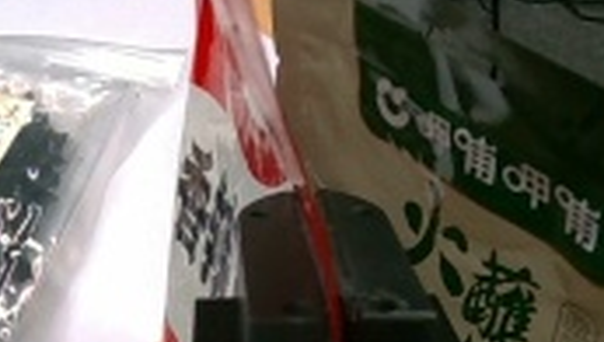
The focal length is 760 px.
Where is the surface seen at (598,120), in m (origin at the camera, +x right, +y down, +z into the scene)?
(0.044, -0.007, 0.117)

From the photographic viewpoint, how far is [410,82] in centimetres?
16.2

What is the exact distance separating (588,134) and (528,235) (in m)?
0.035

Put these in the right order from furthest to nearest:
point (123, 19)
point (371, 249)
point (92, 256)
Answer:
1. point (123, 19)
2. point (92, 256)
3. point (371, 249)

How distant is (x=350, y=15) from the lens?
170 millimetres

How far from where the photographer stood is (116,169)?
1.136 ft

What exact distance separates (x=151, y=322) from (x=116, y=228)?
5.3 cm

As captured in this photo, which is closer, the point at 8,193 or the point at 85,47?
the point at 8,193

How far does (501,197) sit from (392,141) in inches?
1.33

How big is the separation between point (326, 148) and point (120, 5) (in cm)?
29.3

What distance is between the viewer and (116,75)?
0.381 m

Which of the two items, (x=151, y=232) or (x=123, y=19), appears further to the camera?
(x=123, y=19)

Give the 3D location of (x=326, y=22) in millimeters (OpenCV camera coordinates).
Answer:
(5, -34, 177)

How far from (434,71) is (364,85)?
0.090ft

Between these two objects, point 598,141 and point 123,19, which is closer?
point 598,141

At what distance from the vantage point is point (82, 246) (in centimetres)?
31.2

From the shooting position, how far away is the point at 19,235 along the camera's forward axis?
0.289m

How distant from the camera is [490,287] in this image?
167mm

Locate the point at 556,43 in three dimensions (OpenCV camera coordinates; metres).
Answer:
(0.536, -0.268, 1.667)

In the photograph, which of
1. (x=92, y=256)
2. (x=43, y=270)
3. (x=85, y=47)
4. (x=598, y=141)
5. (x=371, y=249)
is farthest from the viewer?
(x=85, y=47)

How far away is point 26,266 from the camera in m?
0.281

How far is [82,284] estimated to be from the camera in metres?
0.299

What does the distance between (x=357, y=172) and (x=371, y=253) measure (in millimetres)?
101
